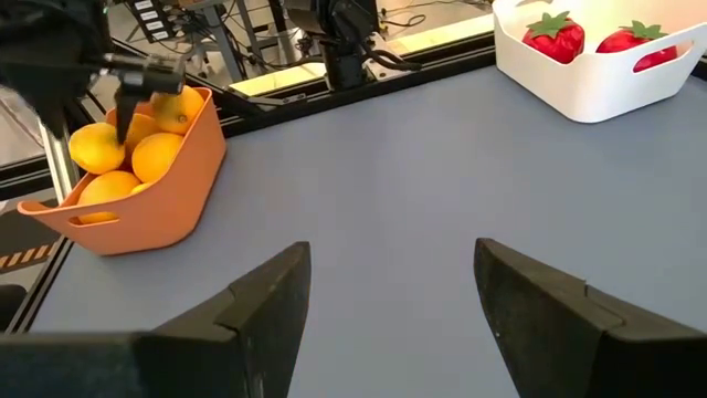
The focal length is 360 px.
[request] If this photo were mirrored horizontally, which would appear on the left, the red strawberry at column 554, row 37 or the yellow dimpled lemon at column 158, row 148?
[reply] The red strawberry.
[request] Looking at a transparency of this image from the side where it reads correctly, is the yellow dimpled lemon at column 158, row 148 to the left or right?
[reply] Left.
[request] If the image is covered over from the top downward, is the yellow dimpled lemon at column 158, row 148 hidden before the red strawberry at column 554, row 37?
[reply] No.
